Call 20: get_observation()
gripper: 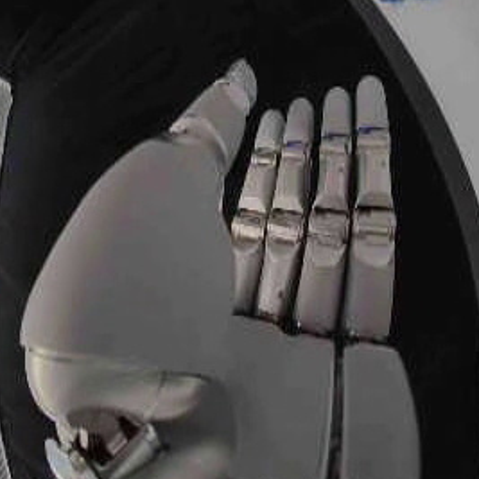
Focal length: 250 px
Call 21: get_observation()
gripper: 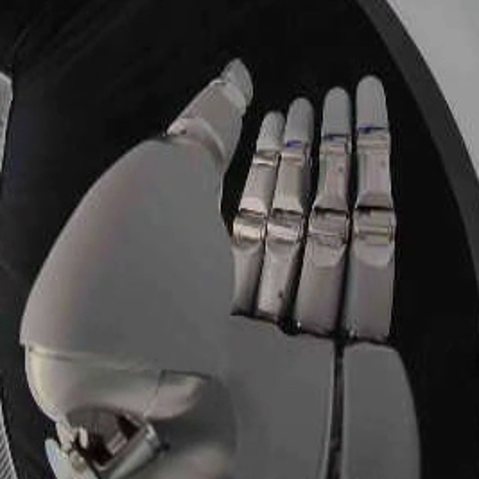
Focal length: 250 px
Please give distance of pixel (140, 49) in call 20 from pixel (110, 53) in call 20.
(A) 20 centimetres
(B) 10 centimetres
(A)
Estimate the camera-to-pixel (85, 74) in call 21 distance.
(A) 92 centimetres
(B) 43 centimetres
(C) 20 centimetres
(A)
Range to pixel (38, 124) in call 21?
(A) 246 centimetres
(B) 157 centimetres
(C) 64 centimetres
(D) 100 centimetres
(D)
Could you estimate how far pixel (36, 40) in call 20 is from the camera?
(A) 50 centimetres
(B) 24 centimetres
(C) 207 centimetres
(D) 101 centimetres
(D)
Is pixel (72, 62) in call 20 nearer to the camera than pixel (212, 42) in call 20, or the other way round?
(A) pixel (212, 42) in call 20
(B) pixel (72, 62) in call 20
(A)
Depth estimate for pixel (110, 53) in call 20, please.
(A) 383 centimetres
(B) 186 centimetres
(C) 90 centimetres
(C)
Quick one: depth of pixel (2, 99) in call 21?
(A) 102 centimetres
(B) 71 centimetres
(A)
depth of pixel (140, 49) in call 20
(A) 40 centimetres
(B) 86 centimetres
(B)
